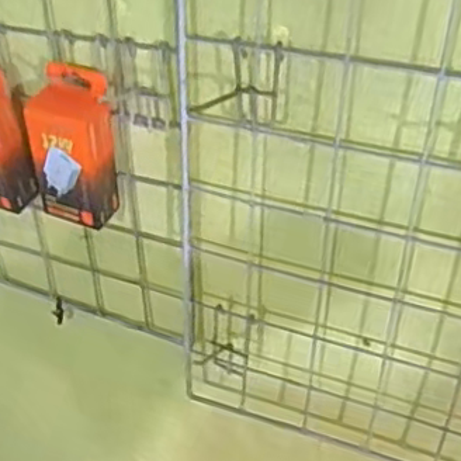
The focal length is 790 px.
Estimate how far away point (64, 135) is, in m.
0.609
